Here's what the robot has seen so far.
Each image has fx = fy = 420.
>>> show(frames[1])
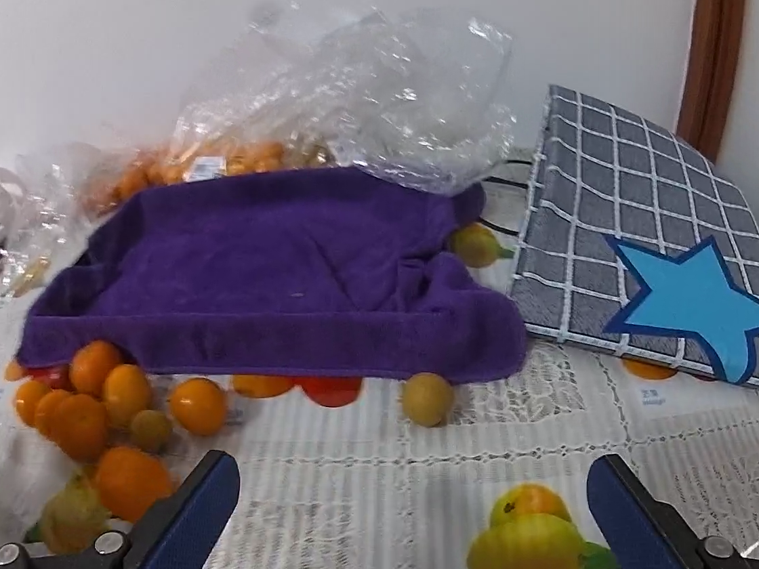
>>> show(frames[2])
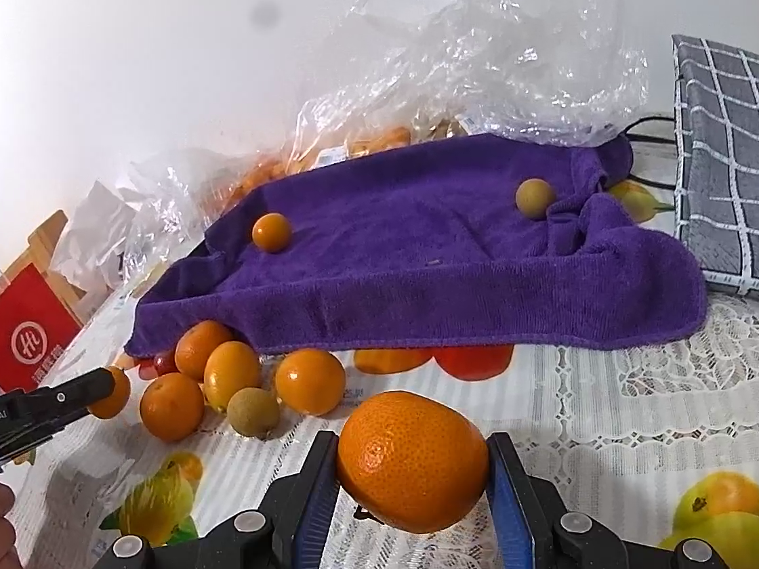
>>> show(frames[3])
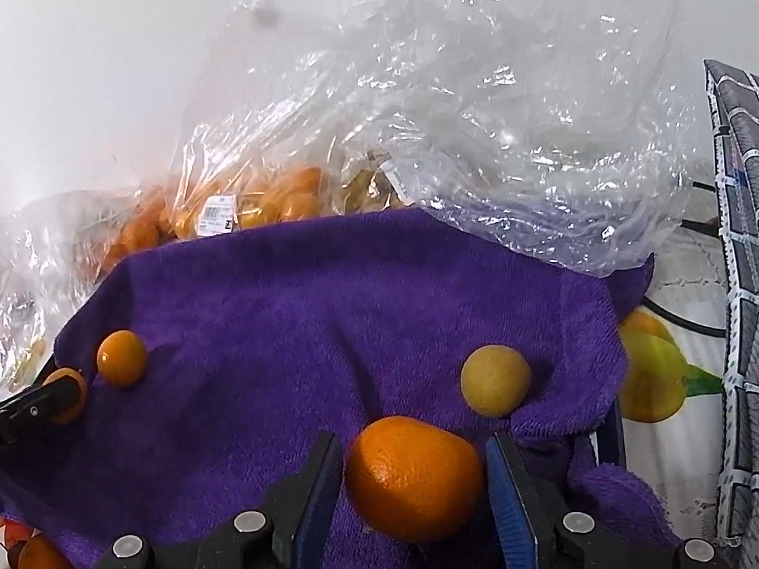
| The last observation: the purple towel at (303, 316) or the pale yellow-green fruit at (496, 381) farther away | the purple towel |
